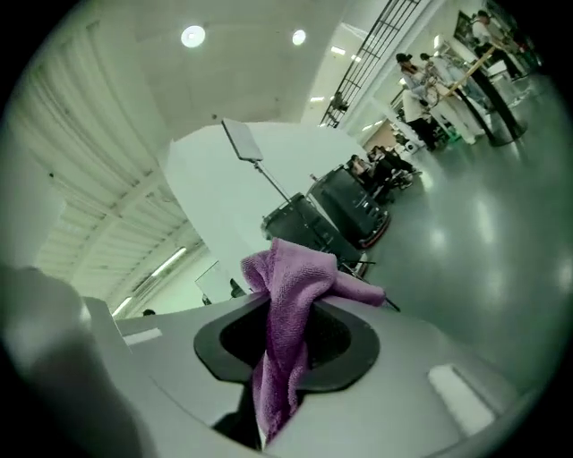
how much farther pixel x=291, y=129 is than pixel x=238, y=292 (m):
0.73
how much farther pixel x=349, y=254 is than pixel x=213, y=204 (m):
0.26
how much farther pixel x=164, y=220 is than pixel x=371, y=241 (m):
0.75
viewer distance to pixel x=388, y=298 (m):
0.75
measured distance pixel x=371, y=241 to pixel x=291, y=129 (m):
2.74
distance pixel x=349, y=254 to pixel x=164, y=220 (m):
3.26
